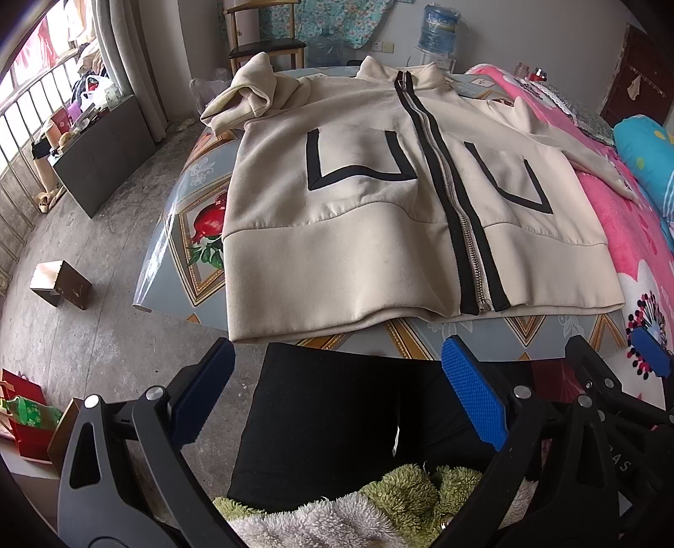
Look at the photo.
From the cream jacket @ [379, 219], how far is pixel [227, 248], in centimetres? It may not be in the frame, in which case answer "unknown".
13.4 cm
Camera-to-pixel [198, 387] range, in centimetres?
7.2 cm
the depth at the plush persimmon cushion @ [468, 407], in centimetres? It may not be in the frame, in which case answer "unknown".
unknown
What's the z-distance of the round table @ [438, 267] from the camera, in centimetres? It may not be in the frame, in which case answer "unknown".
unknown
